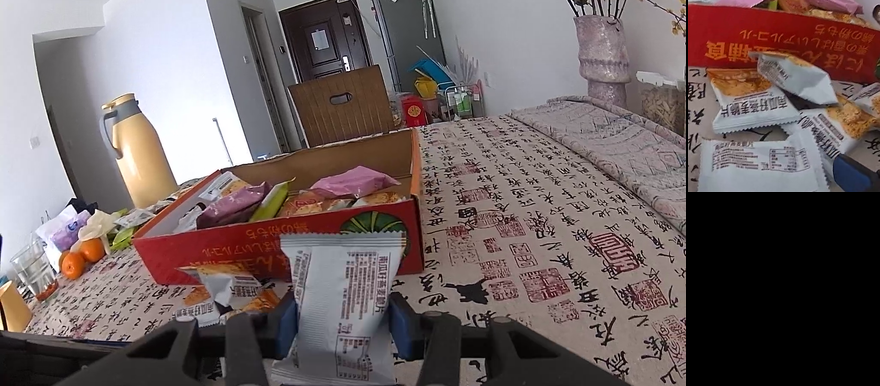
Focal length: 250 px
camera depth of the point at column 871, row 52 (mm): 227
the point at column 871, row 52 / the point at column 721, row 115 distance (mm): 152
depth at the point at column 715, row 169 (mm): 147
the point at column 770, row 37 camera distance (mm): 205
3D distance between the point at column 770, row 37 and the point at column 861, row 69 (mm): 101
